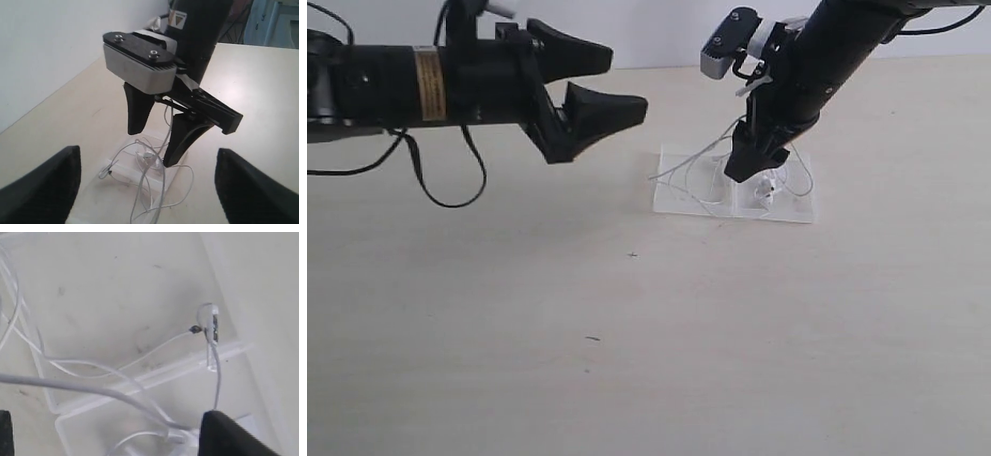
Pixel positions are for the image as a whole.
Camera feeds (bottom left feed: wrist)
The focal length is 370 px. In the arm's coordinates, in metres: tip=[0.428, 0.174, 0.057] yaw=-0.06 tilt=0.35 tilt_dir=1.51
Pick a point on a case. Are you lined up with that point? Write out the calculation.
Case: pixel (121, 268)
Going straight down, the gripper lands at: (105, 394)
Offset right in the picture ≈ 0.008 m
Offset up in the picture ≈ 0.071 m
Picture right, in the arm's axes = (cos(yaw), sin(yaw)) = (cos(-0.06), sin(-0.06)) = (0.998, -0.060)
Picture up, in the arm's axes = (-sin(yaw), cos(yaw)) = (0.060, 0.998)
Move = offset right * picture right + offset up * picture up = 0.008 * (0.998, -0.060) + 0.071 * (0.060, 0.998) = (0.012, 0.070) m
Goal = tip + move = (0.428, 0.174) + (0.012, 0.070) = (0.440, 0.244) m
Distance to move = sqrt(0.012^2 + 0.070^2) = 0.071 m
Lined up (within 0.02 m)? 0.071 >= 0.02, so no
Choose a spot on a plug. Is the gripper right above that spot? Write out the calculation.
Plug: pixel (211, 319)
Going straight down, the gripper lands at: (105, 394)
Offset right in the picture ≈ 0.060 m
Offset up in the picture ≈ 0.043 m
Picture right, in the arm's axes = (cos(yaw), sin(yaw)) = (cos(-0.06), sin(-0.06)) = (0.998, -0.060)
Picture up, in the arm's axes = (-sin(yaw), cos(yaw)) = (0.060, 0.998)
Move = offset right * picture right + offset up * picture up = 0.060 * (0.998, -0.060) + 0.043 * (0.060, 0.998) = (0.062, 0.039) m
Goal = tip + move = (0.428, 0.174) + (0.062, 0.039) = (0.490, 0.213) m
Distance to move = sqrt(0.062^2 + 0.039^2) = 0.073 m
Lined up (within 0.02 m)? 0.073 >= 0.02, so no
